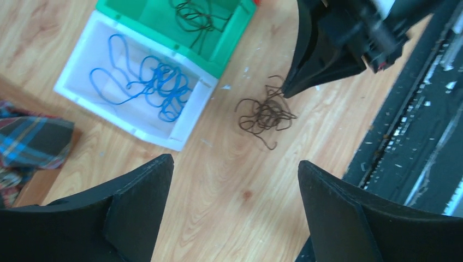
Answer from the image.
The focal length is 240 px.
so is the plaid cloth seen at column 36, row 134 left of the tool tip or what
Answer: yes
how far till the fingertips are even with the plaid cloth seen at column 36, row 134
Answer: The approach depth from the fingertips to the plaid cloth seen at column 36, row 134 is about 4.1 inches.
